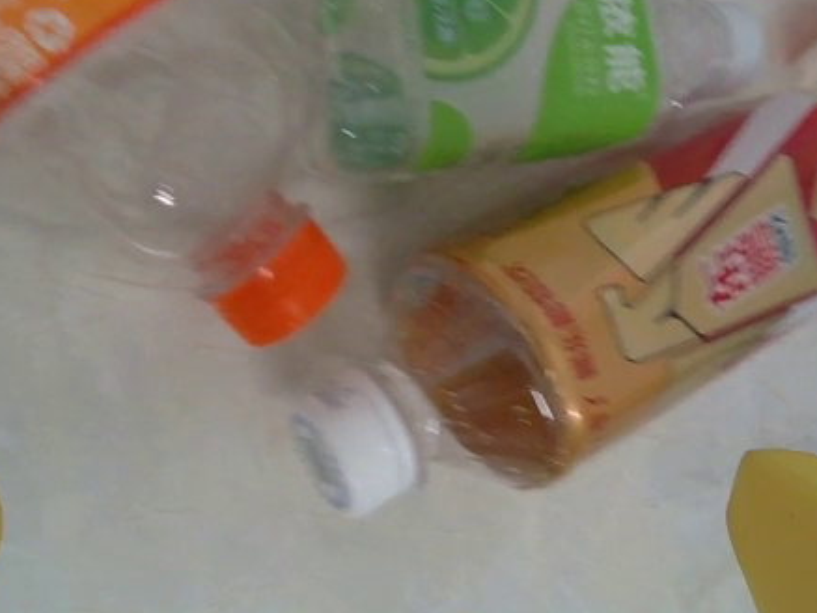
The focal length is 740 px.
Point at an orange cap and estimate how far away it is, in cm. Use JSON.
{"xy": [290, 291], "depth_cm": 15.8}
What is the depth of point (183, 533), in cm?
18.3
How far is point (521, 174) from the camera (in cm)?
23.6
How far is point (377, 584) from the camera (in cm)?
20.5
